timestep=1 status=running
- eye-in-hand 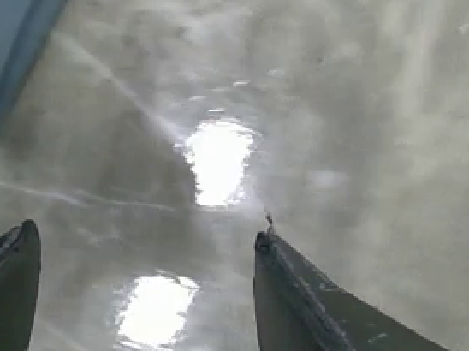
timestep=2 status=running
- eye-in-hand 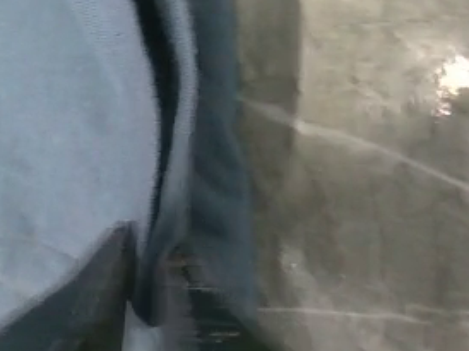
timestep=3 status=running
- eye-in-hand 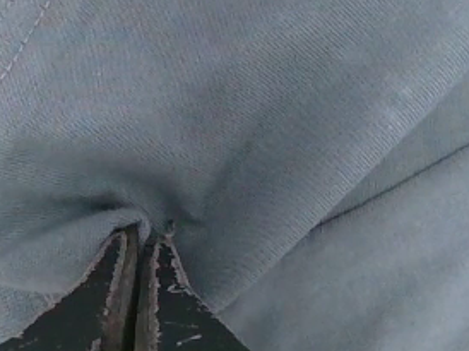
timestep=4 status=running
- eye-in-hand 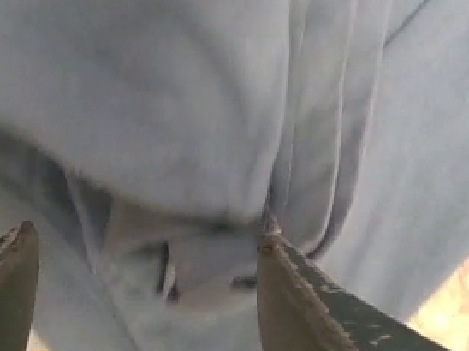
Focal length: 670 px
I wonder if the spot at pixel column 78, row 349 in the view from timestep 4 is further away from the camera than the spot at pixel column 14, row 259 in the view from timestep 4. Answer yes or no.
yes
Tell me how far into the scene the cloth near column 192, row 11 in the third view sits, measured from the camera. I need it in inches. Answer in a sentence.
The estimated depth of the cloth near column 192, row 11 in the third view from the camera is 5.0 in.
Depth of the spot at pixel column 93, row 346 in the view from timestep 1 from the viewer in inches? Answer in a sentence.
Seen from the camera, the spot at pixel column 93, row 346 in the view from timestep 1 lies at a depth of 7.6 in.
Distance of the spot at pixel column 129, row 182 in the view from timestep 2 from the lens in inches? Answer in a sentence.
The spot at pixel column 129, row 182 in the view from timestep 2 lies at roughly 6.8 in from the camera.
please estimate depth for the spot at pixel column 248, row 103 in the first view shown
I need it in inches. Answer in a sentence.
Looking through the camera, the spot at pixel column 248, row 103 in the first view shown is about 7.5 in away.
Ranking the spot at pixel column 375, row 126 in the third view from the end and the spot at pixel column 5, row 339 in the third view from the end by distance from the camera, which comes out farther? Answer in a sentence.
Given the spot at pixel column 375, row 126 in the third view from the end and the spot at pixel column 5, row 339 in the third view from the end, the farther one from the lens is the spot at pixel column 375, row 126 in the third view from the end.
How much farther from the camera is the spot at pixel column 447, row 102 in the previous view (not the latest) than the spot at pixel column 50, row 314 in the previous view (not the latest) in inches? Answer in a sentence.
The spot at pixel column 447, row 102 in the previous view (not the latest) sits deeper in the scene than the spot at pixel column 50, row 314 in the previous view (not the latest), by 2.3 in.
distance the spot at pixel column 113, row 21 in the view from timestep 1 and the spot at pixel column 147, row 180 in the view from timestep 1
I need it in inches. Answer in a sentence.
The distance of the spot at pixel column 113, row 21 in the view from timestep 1 from the spot at pixel column 147, row 180 in the view from timestep 1 is about 1.8 in.
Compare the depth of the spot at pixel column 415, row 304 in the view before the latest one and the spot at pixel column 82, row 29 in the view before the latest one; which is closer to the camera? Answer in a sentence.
Between the spot at pixel column 415, row 304 in the view before the latest one and the spot at pixel column 82, row 29 in the view before the latest one, the one closer to the camera is the spot at pixel column 82, row 29 in the view before the latest one.
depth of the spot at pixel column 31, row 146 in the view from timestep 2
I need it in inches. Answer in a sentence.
The distance between the lens and the spot at pixel column 31, row 146 in the view from timestep 2 is 7.3 in.
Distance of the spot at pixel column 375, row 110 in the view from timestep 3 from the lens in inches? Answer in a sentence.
The depth of the spot at pixel column 375, row 110 in the view from timestep 3 is 5.4 in.
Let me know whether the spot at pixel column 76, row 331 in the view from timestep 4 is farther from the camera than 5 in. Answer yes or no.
yes
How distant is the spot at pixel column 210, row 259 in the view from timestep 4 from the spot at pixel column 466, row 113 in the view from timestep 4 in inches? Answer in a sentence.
The distance from the spot at pixel column 466, row 113 in the view from timestep 4 to the spot at pixel column 210, row 259 in the view from timestep 4 is 4.8 in.
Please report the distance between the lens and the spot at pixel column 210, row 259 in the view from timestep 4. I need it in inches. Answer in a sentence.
The camera is separated from the spot at pixel column 210, row 259 in the view from timestep 4 by 7.6 in.
